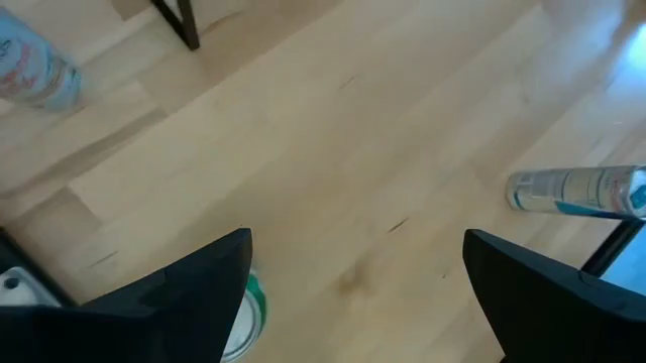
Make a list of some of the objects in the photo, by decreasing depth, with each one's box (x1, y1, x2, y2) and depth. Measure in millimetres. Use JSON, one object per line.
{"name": "black metal frame", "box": [580, 220, 645, 277], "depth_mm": 471}
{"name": "black metal frame", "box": [150, 0, 200, 50], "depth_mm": 294}
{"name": "clear plastic bottle", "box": [0, 8, 81, 110], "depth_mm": 226}
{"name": "green and white can", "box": [221, 270, 267, 362], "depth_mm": 220}

